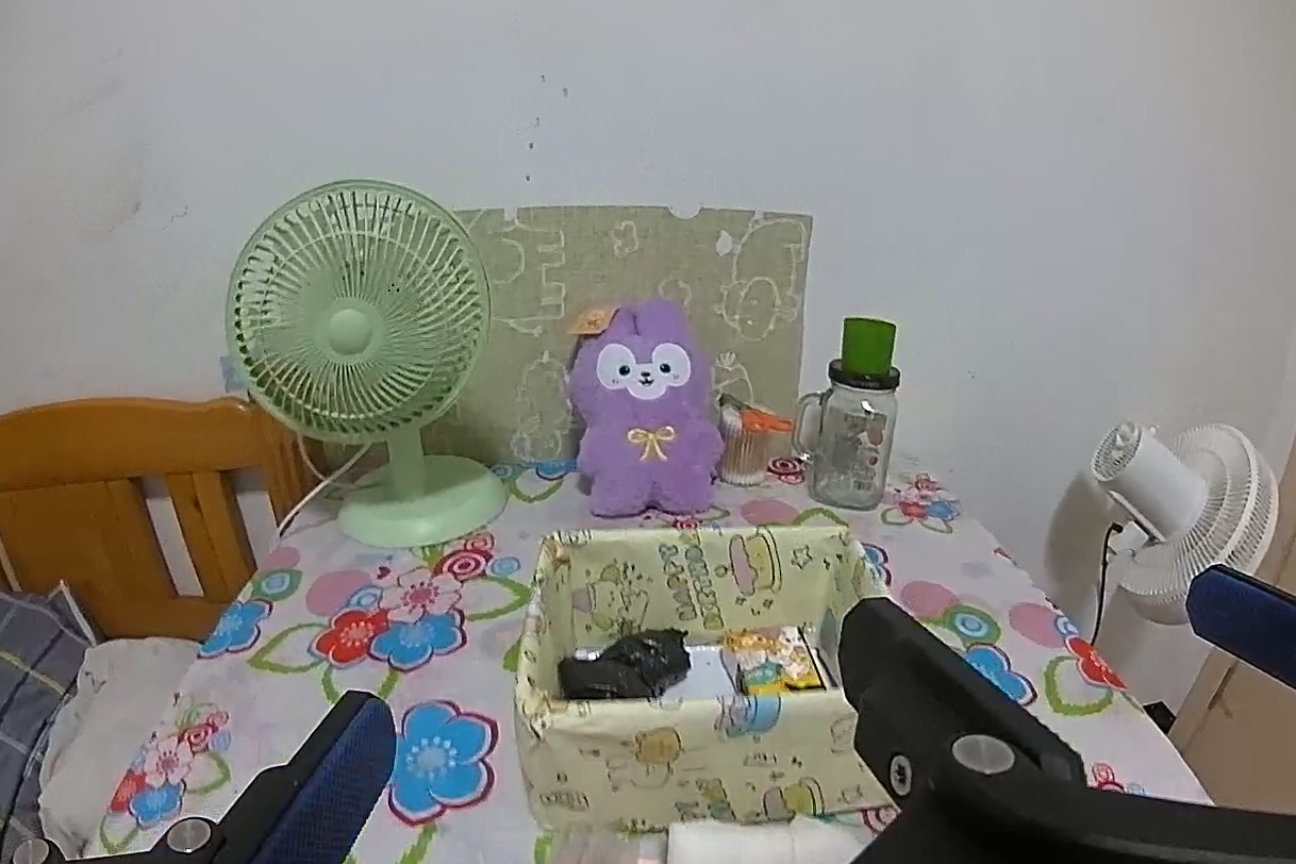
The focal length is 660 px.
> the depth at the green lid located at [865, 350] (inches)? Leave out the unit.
22.9
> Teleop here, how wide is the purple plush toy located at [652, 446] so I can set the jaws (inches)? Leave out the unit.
4.8
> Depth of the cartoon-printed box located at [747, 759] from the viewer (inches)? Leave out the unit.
11.2
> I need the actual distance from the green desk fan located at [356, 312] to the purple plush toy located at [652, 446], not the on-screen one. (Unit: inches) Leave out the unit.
11.5
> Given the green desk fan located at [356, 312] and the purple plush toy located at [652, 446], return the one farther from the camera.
purple plush toy
